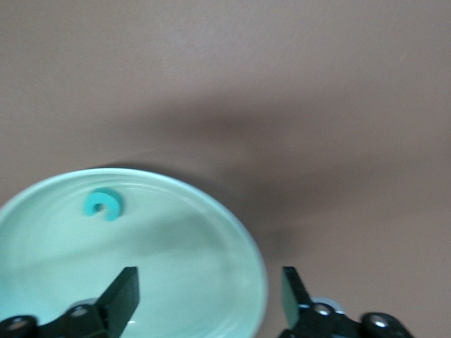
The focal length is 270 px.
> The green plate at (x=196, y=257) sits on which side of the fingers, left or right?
left
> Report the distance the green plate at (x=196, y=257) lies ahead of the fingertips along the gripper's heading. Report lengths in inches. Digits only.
1.8
